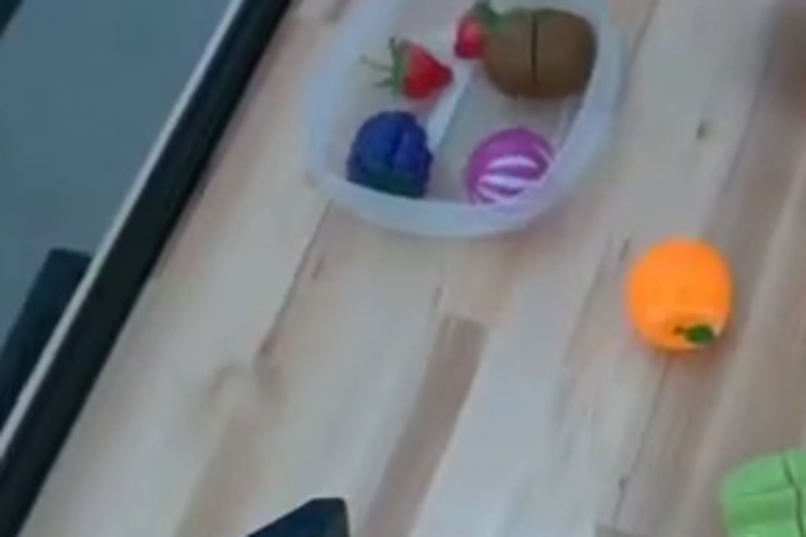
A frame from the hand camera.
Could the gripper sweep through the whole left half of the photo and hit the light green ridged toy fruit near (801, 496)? no
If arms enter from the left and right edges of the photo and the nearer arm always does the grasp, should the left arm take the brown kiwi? no
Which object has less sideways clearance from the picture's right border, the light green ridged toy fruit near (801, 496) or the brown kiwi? the light green ridged toy fruit
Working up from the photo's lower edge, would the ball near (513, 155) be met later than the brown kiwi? no
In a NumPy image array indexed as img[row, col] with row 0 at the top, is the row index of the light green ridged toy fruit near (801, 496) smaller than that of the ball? no
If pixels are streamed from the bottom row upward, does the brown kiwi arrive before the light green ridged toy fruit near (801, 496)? no
